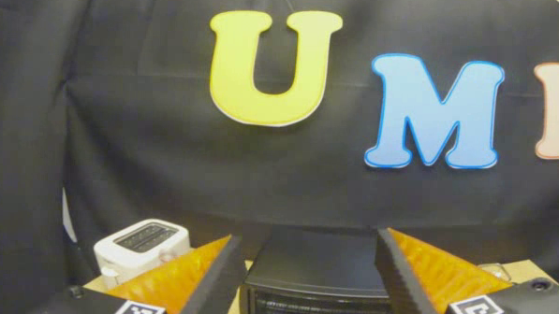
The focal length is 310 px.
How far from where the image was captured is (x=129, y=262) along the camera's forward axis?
1.631 feet

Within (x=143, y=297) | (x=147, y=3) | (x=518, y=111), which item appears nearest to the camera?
(x=143, y=297)

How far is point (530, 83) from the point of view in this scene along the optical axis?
1.905 feet

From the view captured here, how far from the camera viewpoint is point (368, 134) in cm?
69.2

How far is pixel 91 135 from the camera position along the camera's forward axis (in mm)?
821

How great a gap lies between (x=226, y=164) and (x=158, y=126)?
227 mm

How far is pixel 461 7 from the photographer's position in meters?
0.59

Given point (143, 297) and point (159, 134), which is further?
point (159, 134)

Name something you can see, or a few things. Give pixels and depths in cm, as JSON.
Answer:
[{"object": "electric oven", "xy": [316, 290], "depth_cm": 43.4}]

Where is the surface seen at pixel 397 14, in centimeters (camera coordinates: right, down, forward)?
(29.8, -39.8, 62.9)

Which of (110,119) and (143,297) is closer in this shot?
(143,297)

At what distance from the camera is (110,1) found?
751 millimetres

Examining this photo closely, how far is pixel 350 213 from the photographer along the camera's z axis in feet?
2.40

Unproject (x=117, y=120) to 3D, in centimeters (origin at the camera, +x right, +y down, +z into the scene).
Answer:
(-48.7, -10.3, 80.1)

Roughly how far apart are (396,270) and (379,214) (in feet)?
2.12

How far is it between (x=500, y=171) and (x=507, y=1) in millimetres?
548

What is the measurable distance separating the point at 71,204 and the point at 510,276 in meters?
1.40

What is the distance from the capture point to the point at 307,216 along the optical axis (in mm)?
752
